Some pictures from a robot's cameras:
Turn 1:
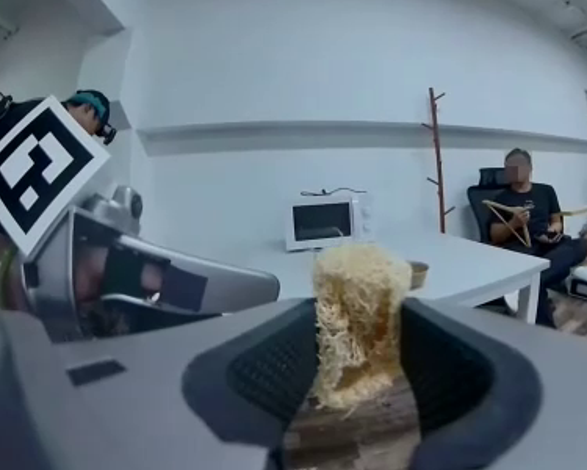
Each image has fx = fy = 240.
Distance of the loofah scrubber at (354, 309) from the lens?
0.4 ft.
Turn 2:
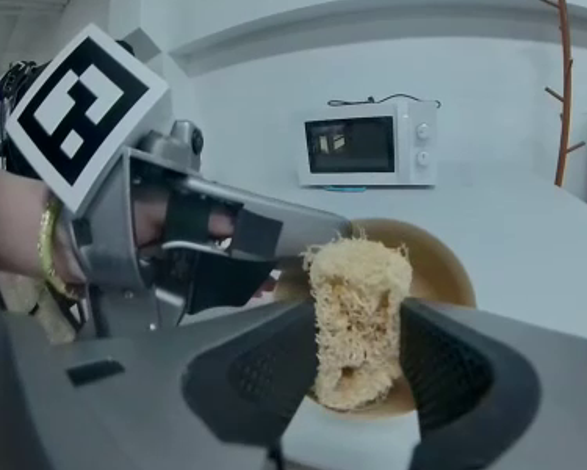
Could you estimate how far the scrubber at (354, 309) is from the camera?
0.4 ft.
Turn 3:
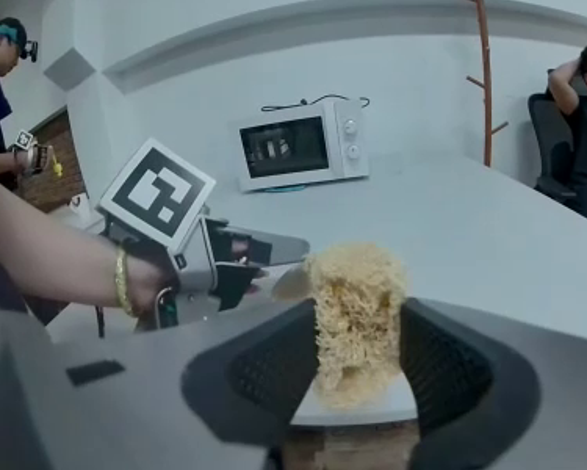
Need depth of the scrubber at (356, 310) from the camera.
0.4 ft.
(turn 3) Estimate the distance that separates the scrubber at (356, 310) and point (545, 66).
5.6 ft.
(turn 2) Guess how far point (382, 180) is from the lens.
2.1 ft.
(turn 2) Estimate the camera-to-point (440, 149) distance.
2.9 ft.
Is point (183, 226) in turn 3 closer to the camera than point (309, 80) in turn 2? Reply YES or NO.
YES.
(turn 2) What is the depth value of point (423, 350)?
0.3 ft.
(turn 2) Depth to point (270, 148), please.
4.1 ft.
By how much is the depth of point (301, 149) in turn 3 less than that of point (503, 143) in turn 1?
2.6 ft.
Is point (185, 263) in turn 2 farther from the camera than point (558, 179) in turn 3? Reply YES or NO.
NO.
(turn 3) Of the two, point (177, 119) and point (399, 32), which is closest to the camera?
Point (399, 32).
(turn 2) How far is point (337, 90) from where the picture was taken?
3.2 ft.
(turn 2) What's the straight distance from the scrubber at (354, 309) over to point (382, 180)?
2.0 ft.
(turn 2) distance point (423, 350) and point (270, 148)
4.2 ft.
